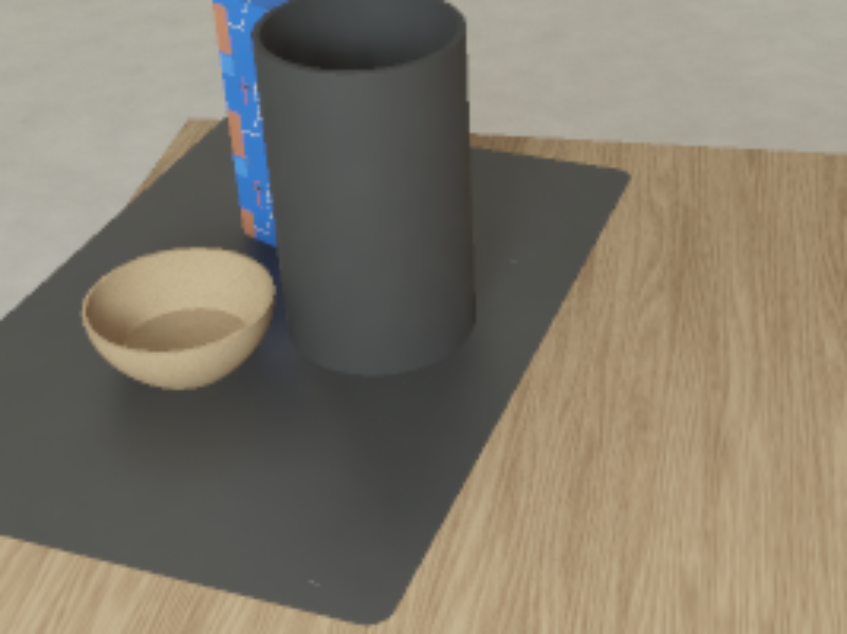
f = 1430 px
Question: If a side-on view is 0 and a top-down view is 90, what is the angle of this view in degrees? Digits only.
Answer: 35

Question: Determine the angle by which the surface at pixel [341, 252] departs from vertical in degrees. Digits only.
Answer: 0

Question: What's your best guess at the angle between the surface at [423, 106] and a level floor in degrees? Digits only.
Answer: 90

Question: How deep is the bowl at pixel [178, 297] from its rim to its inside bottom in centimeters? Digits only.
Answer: 2.9

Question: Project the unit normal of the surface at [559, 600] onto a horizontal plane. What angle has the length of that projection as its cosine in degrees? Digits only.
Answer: 90

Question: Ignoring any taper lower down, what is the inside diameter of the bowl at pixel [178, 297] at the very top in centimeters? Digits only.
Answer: 9.0

